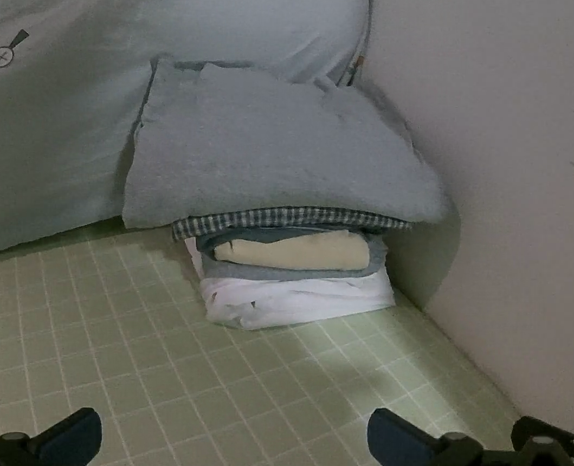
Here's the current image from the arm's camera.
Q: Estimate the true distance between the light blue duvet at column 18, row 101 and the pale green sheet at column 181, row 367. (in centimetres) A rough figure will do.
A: approximately 35 cm
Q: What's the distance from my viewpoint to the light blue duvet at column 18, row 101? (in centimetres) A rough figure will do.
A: approximately 36 cm
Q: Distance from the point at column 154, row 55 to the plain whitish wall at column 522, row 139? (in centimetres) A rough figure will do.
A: approximately 44 cm
